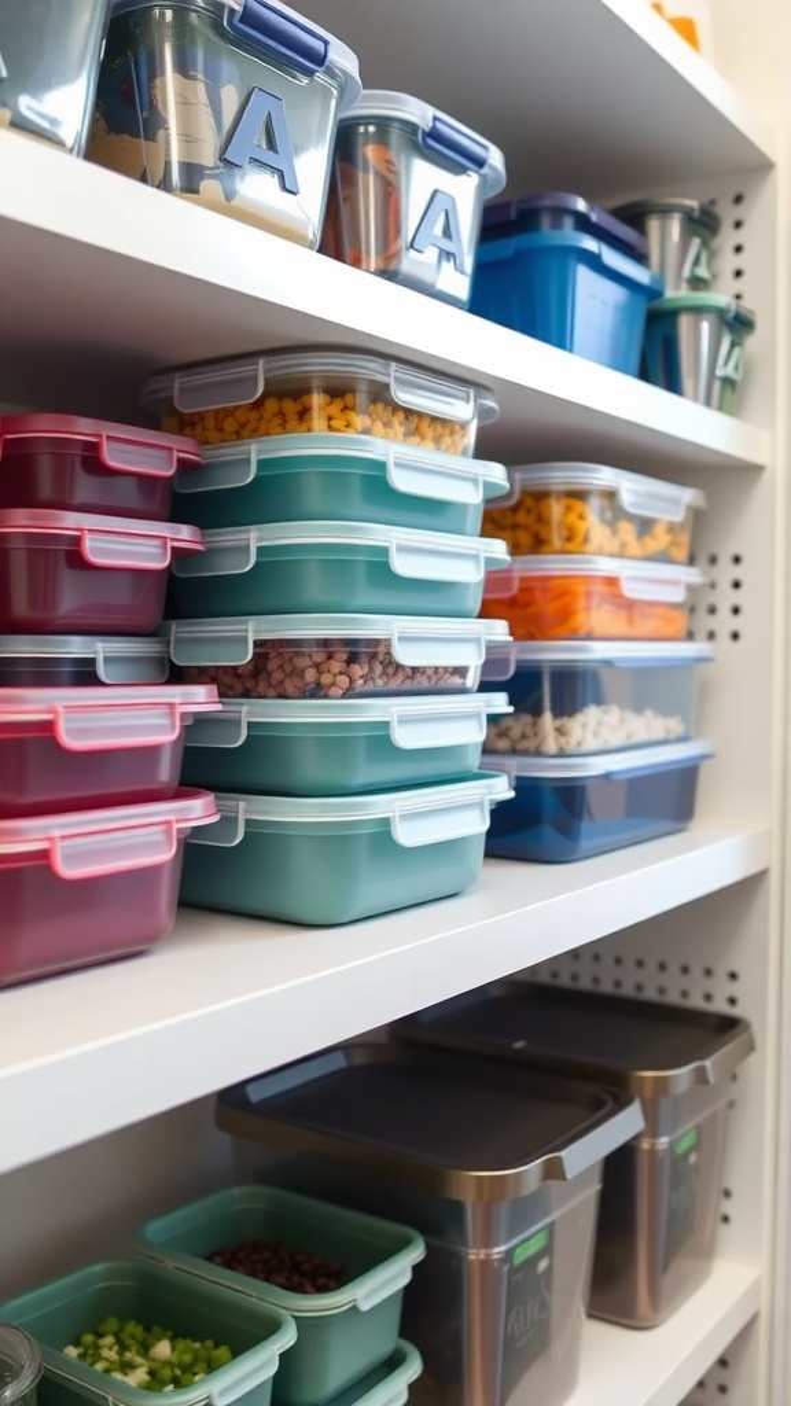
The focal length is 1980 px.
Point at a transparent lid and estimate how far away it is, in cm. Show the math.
Position in the image: (317, 364)
Edges: (151, 378), (492, 393)
Size in the image = √((492 − 151)² + (393 − 378)²) = 341 px
Physical size ≈ 18.8 cm
Distance from the camera = focal length × physical size ÷ size in the image = 1980 × 18.8 ÷ 341 = 109.2 cm
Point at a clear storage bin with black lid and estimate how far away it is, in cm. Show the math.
Position in the image: (658, 1156)
Edges: (551, 987), (709, 1272)
Size in the image = √((709 − 551)² + (1272 − 987)²) = 326 px
Physical size ≈ 23.2 cm
Distance from the camera = focal length × physical size ÷ size in the image = 1980 × 23.2 ÷ 326 = 140.9 cm
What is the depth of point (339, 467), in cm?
106.9
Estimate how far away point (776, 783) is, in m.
1.494
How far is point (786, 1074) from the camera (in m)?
1.498
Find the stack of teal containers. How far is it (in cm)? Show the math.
Position in the image: (334, 630)
Edges: (326, 348), (346, 922)
Size in the image = √((346 − 326)² + (922 − 348)²) = 574 px
Physical size ≈ 31.5 cm
Distance from the camera = focal length × physical size ÷ size in the image = 1980 × 31.5 ÷ 574 = 108.7 cm
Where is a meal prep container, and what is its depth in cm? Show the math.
Position in the image: (322, 398)
Edges: (144, 393), (496, 407)
Size in the image = √((496 − 144)² + (407 − 393)²) = 352 px
Physical size ≈ 19.4 cm
Distance from the camera = focal length × physical size ÷ size in the image = 1980 × 19.4 ÷ 352 = 109.1 cm
